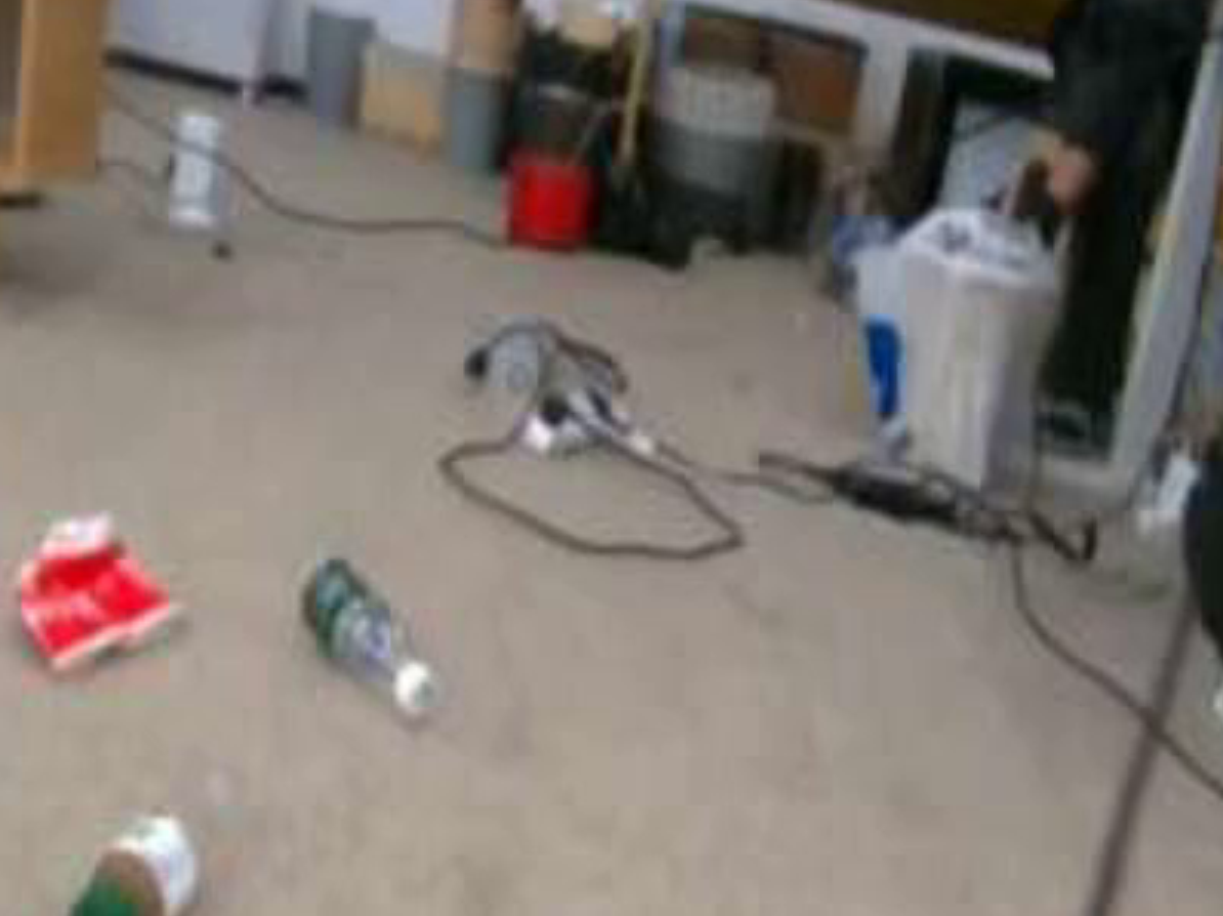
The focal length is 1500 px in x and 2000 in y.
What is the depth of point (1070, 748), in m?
1.536
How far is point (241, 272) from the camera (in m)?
2.627
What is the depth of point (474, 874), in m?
1.084
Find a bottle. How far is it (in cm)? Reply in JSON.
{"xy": [345, 616], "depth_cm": 130.2}
